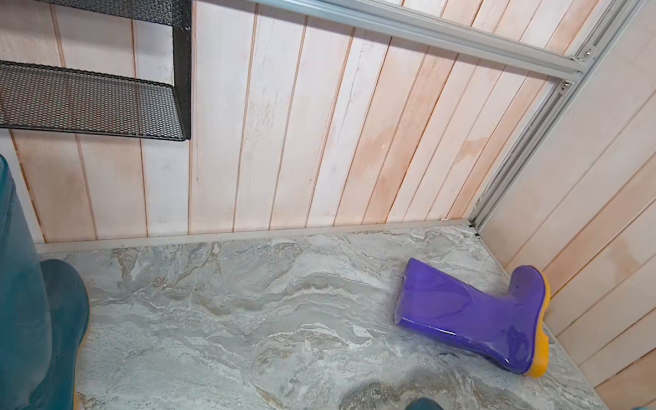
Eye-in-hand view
Q: How much distance separates the camera from the spot at (499,81) in centimeters? No need to be exact. Leave out the unit.
A: 72
Q: How far away from the viewer does the spot at (497,382) sit in centimeters? No need to be exact. Leave out the unit.
A: 59
Q: Find the real distance, not the image one, between the spot at (75,271) and the spot at (298,148). (in centimeters) No need to be exact. Leave out the unit.
A: 35
Q: Depth check: which is nearer the camera, the spot at (134,358) or the spot at (593,268)?
A: spot at (134,358)
Q: depth of the spot at (75,271)
(in centimeters) No need to be exact. Leave out the unit.
A: 50
Q: how far is it the spot at (134,358) to the spot at (576,19)
(in centimeters) No need to be exact. Leave out the unit.
A: 88
